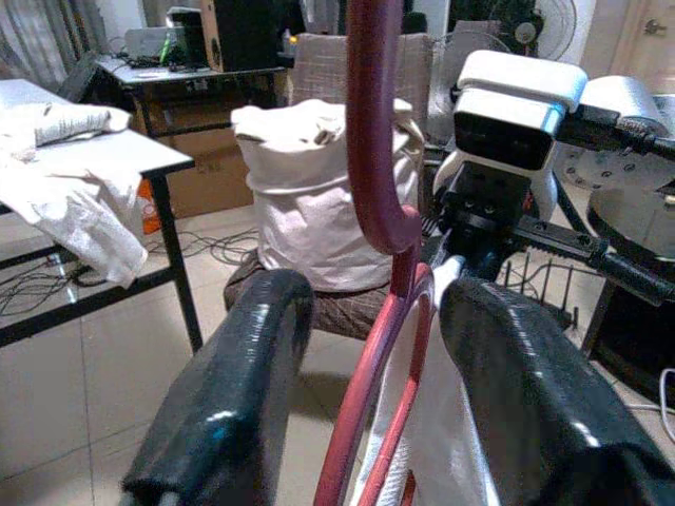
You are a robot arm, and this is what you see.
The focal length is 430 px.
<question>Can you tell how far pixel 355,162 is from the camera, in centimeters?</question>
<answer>The z-distance from the camera to pixel 355,162 is 7.0 centimeters.</answer>
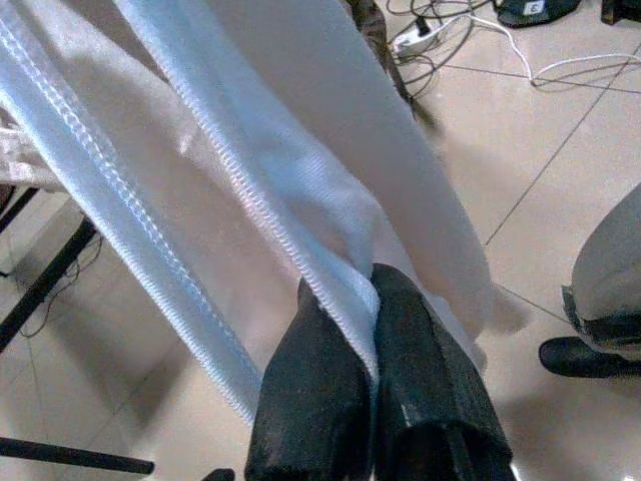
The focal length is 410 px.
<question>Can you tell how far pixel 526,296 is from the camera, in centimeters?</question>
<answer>The z-distance from the camera to pixel 526,296 is 79.1 centimeters.</answer>
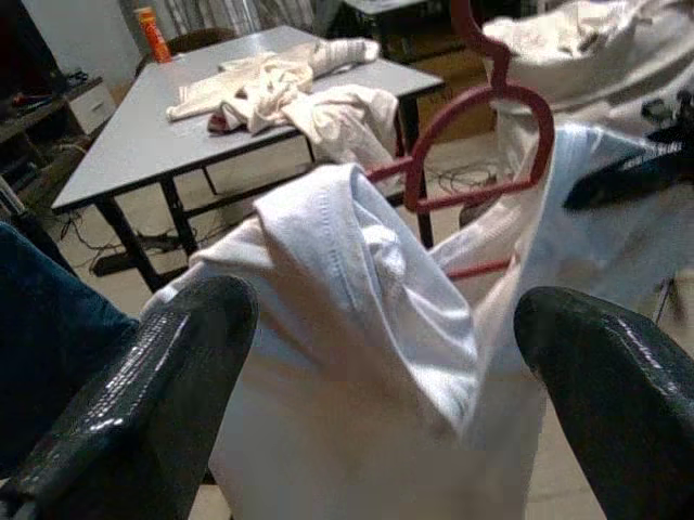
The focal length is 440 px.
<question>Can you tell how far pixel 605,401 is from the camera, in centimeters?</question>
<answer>The z-distance from the camera to pixel 605,401 is 7.1 centimeters.</answer>
